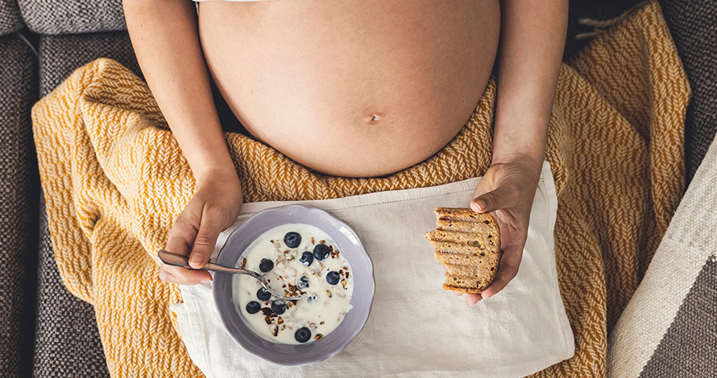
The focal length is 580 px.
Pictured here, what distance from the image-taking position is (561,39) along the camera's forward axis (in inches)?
37.8

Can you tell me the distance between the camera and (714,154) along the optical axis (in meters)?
0.95

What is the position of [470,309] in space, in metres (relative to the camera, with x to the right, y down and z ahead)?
(0.17, 0.19, 0.88)

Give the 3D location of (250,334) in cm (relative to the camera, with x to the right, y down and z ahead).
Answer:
(-15, 20, 81)

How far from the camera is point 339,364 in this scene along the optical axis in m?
0.84

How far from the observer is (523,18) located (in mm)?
954

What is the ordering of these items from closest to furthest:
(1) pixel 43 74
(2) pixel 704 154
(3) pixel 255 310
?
(3) pixel 255 310 < (2) pixel 704 154 < (1) pixel 43 74

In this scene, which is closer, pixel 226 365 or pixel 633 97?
pixel 226 365

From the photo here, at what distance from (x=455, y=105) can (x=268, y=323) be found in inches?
16.9

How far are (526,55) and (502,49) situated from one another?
0.05m

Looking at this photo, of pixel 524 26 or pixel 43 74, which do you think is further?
pixel 43 74

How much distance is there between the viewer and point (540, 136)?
0.93 m

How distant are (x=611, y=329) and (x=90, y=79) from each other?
1083 millimetres

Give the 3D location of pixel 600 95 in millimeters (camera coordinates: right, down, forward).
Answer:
(476, -185, 1117)

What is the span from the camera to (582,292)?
100cm

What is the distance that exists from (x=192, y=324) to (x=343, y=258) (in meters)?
0.24

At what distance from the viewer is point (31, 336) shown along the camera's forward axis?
1130mm

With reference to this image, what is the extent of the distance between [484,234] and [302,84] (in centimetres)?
33

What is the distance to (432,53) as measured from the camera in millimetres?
834

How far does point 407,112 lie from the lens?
33.8 inches

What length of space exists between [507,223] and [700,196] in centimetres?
36

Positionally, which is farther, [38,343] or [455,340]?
[38,343]

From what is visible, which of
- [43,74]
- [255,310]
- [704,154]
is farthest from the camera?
[43,74]
